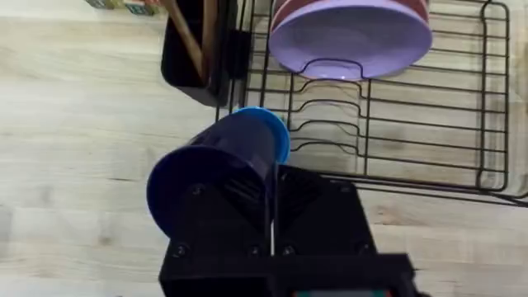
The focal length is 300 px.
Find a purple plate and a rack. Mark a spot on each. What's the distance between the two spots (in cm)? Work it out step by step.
Purple plate: pixel (373, 33), depth ≈ 34.3 cm
Rack: pixel (404, 133), depth ≈ 43.0 cm
Offset in the image plane ≈ 13.4 cm
Depth offset = 43.0 − 34.3 = 8.7 cm
Straight-line distance = √(offset in the image plane² + depth offset²) = √(13.4² + 8.7²) = 16.0 cm
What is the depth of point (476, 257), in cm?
41.4
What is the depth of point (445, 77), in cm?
43.9
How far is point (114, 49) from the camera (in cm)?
44.1
